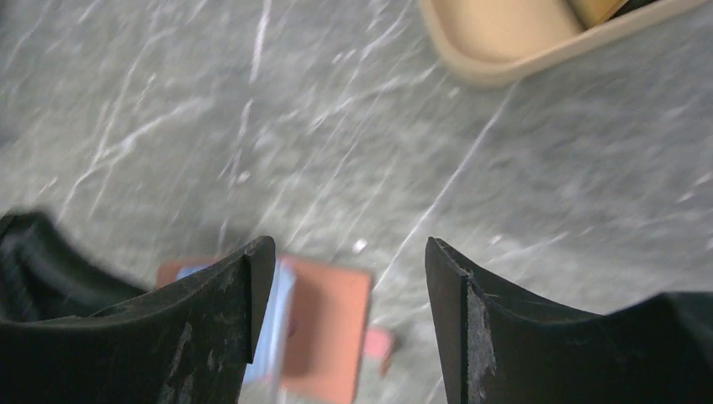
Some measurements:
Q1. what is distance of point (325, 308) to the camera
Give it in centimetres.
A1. 28.2 cm.

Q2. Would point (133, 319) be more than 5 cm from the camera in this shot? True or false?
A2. True.

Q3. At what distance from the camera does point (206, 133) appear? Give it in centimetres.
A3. 30.9 cm.

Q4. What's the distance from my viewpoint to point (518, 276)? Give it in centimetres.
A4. 25.1 cm.

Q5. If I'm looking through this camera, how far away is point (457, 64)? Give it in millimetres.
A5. 231 mm.

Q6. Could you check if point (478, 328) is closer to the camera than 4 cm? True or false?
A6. False.

